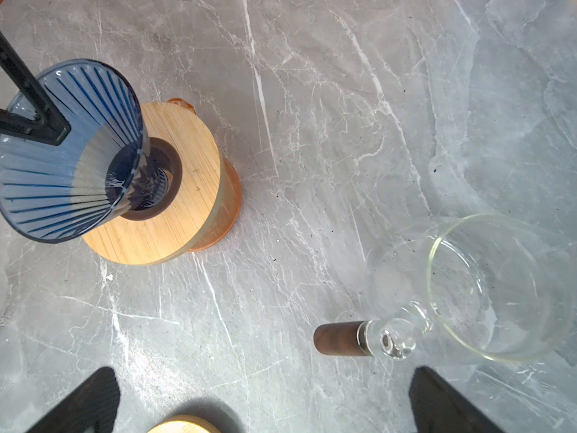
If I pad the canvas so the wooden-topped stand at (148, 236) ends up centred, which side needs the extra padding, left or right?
left

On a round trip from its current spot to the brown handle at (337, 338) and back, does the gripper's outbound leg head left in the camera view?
no

